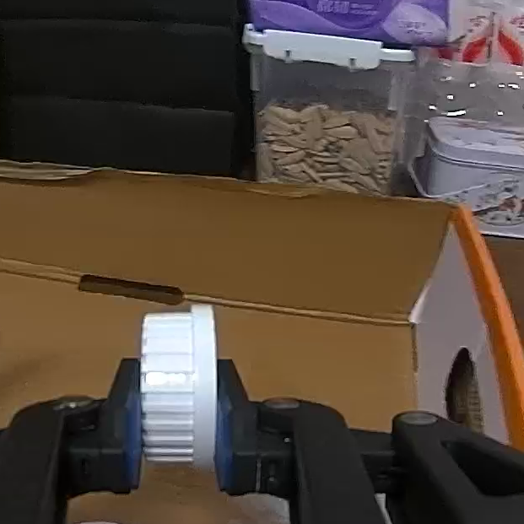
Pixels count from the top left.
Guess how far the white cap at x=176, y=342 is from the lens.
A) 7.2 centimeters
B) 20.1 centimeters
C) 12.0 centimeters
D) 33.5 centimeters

C

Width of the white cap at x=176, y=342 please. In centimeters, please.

1.4 centimeters.

